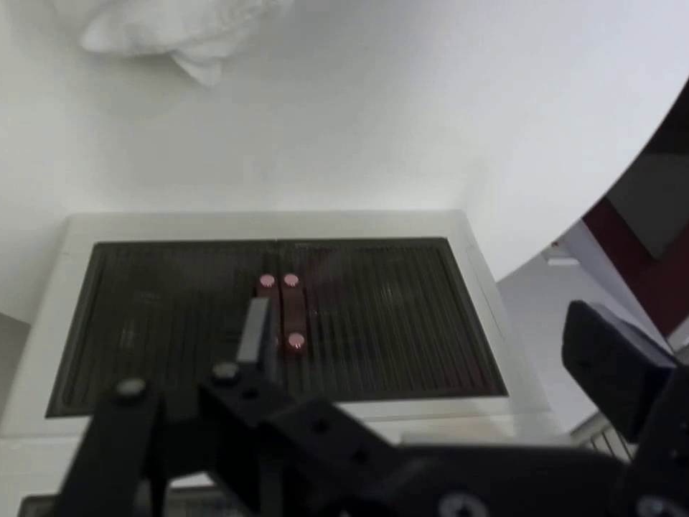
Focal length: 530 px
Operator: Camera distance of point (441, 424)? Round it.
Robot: 45cm
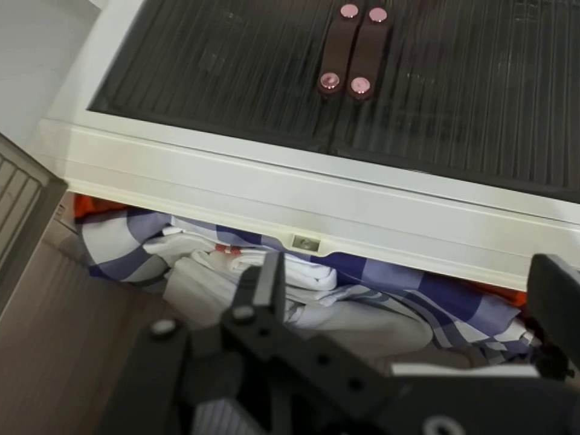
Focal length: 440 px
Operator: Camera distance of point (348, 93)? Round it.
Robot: 34cm
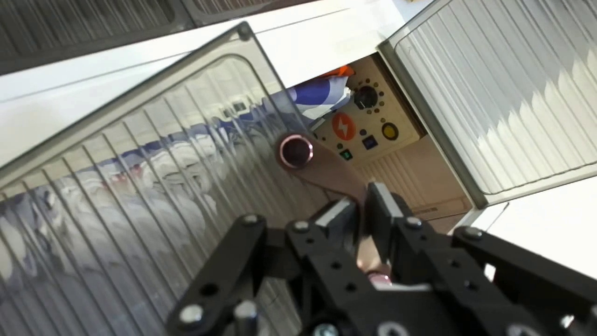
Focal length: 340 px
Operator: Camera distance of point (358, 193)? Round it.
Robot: 16cm
